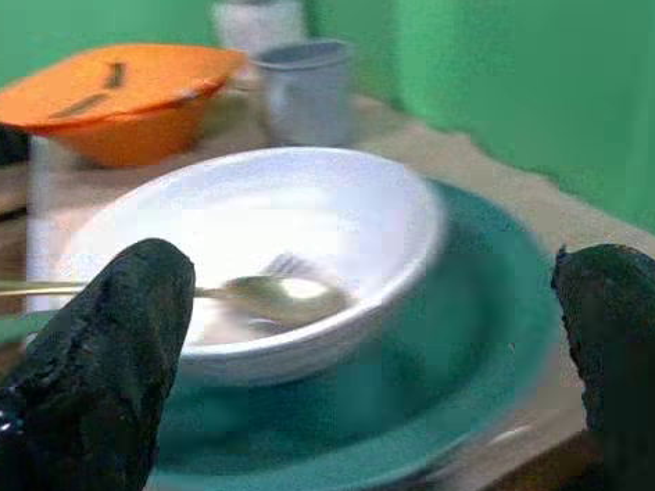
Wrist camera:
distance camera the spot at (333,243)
roughly 28.9cm

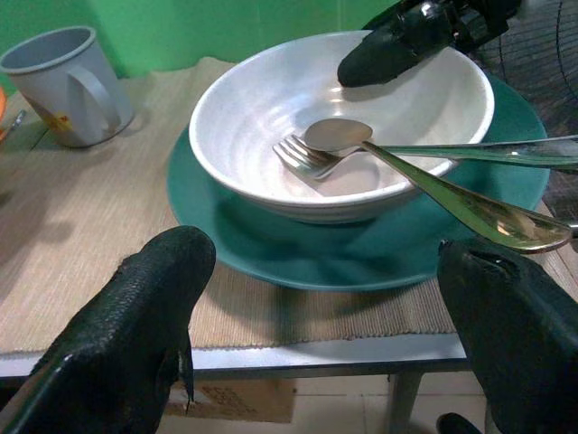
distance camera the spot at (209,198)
roughly 23.4cm

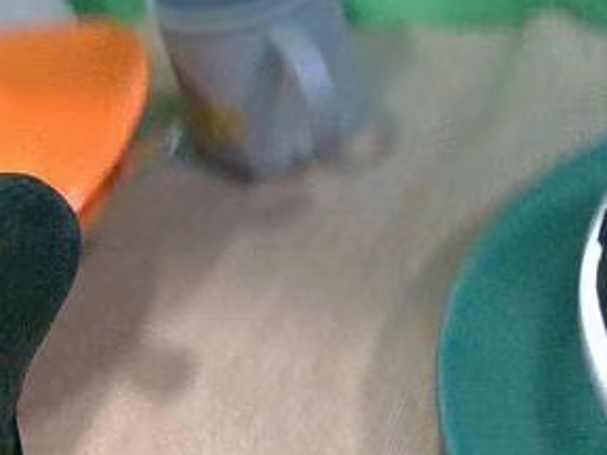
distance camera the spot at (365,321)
roughly 29.6cm

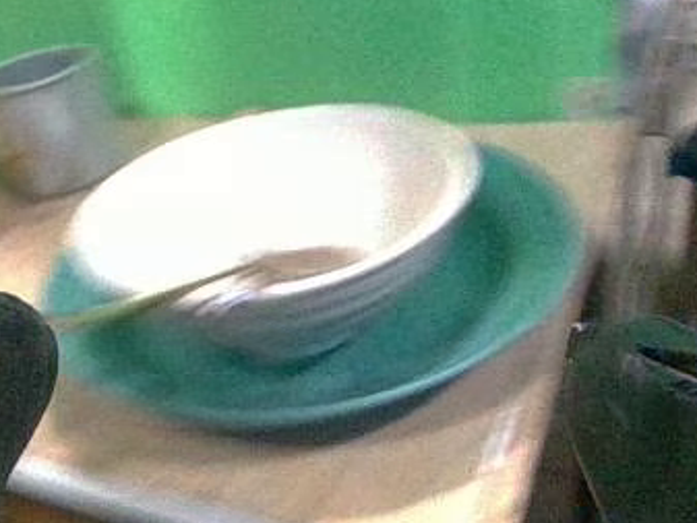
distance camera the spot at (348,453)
roughly 30.7cm

